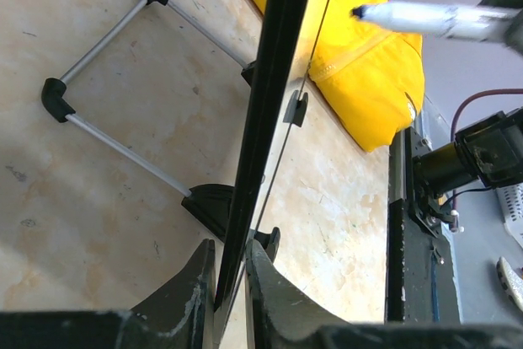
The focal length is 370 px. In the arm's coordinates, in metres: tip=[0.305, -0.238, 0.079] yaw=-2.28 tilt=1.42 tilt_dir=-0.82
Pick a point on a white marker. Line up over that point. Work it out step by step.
White marker: at (468, 23)
Where the gripper would land: (155, 289)
Offset right in the picture ≈ 0.021 m
Offset up in the picture ≈ 0.047 m
Picture right, in the arm's axes = (cos(yaw), sin(yaw)) = (cos(-2.28), sin(-2.28)) = (-0.651, -0.759)
Picture up, in the arm's axes = (-sin(yaw), cos(yaw)) = (0.759, -0.651)
Move = offset right * picture right + offset up * picture up = 0.021 * (-0.651, -0.759) + 0.047 * (0.759, -0.651) = (0.022, -0.047) m
Target = tip + move = (0.305, -0.238) + (0.022, -0.047) = (0.327, -0.285) m
Length of the move = sqrt(0.022^2 + (-0.047)^2) = 0.052 m
Lined up before the move (within 0.02 m)? 0.052 >= 0.02, so no
